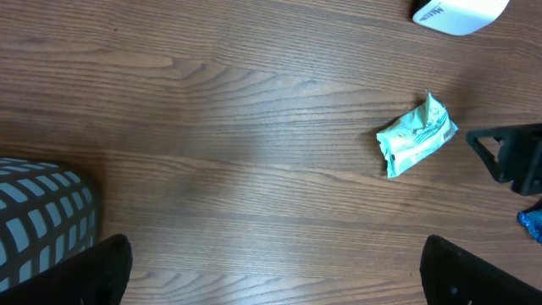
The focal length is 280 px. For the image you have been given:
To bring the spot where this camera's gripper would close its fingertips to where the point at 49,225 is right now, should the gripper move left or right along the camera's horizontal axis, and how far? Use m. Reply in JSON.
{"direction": "left", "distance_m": 0.181}

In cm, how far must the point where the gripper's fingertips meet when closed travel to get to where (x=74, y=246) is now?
26.1

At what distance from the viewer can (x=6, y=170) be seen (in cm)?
24.5

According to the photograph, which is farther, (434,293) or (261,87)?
(261,87)

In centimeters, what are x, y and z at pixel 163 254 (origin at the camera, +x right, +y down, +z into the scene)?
(-14.8, 13.8, 37.2)

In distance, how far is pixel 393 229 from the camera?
41.4cm

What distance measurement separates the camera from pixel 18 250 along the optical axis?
187 millimetres

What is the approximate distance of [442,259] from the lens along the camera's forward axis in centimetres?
7.6

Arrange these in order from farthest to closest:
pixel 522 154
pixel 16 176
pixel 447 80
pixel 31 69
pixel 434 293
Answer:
pixel 447 80 > pixel 31 69 > pixel 522 154 > pixel 16 176 > pixel 434 293

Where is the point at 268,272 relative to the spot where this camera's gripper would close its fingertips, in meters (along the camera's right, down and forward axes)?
(-0.006, 0.138, 0.300)

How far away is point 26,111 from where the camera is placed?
328mm

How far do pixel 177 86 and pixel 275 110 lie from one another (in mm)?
129

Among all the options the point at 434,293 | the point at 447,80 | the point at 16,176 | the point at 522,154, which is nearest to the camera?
the point at 434,293

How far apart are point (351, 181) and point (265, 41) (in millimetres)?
226

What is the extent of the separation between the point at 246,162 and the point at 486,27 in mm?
396

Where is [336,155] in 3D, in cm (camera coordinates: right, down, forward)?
(9.0, 0.3, 38.7)

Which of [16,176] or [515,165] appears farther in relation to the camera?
[515,165]

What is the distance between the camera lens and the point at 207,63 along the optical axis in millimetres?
348

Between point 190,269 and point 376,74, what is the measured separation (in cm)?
37.5

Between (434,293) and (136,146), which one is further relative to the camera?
(136,146)

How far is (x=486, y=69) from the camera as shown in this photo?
0.403 meters

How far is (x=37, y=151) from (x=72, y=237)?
15.1 cm

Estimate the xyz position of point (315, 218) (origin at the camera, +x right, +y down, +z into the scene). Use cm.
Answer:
(6.1, 9.3, 39.4)

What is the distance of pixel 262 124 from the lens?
14.46 inches

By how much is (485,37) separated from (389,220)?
302 millimetres

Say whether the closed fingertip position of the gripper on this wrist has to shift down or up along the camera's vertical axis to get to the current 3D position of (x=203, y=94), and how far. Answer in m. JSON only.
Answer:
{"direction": "up", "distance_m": 0.109}

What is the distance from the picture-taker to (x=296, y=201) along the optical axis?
0.387 m
